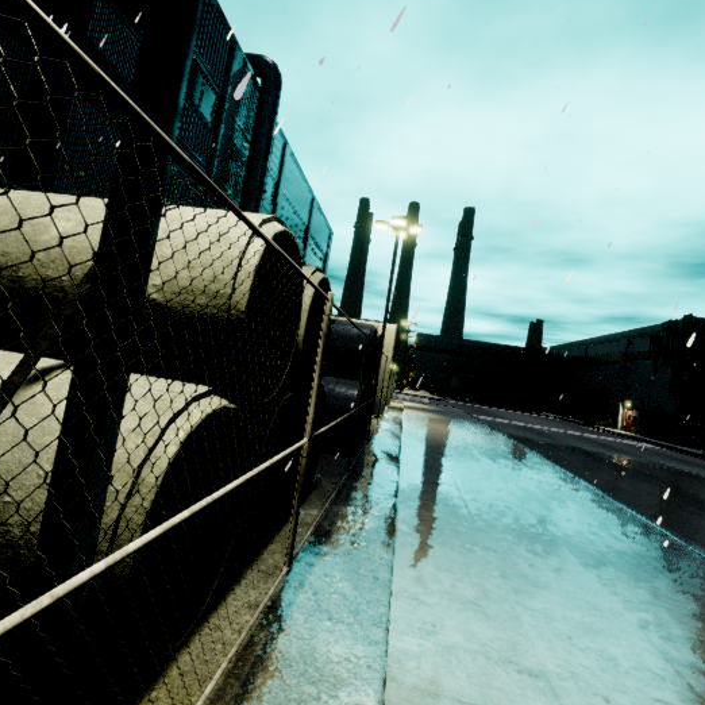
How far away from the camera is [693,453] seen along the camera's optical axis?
32573 millimetres

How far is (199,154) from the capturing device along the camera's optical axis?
53.3 feet

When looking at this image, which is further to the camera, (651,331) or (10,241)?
(651,331)

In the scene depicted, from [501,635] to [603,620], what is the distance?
140cm

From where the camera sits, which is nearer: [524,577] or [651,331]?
[524,577]

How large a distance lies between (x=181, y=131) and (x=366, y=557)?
1538 centimetres

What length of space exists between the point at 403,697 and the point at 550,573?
135 inches

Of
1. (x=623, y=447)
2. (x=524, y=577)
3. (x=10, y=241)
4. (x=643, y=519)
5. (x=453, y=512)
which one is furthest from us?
(x=623, y=447)

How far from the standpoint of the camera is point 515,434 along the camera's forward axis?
2717 cm

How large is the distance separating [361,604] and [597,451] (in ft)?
79.5

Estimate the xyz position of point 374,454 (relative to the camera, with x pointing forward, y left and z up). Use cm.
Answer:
(1248, -60, -284)

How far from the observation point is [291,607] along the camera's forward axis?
167 inches

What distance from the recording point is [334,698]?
323cm

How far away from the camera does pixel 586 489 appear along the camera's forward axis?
11741 mm

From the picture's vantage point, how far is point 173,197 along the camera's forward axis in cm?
1506

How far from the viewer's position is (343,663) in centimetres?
361

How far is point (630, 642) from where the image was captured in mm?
4419

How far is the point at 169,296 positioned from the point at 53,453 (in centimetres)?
145

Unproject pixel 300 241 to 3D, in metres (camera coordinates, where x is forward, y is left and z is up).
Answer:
(32.30, 4.03, 8.59)

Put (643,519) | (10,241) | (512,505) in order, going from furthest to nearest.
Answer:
1. (643,519)
2. (512,505)
3. (10,241)

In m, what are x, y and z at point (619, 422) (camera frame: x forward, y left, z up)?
(48.42, -28.56, -7.26)

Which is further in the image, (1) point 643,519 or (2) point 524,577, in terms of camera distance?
(1) point 643,519

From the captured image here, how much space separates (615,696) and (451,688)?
134 cm
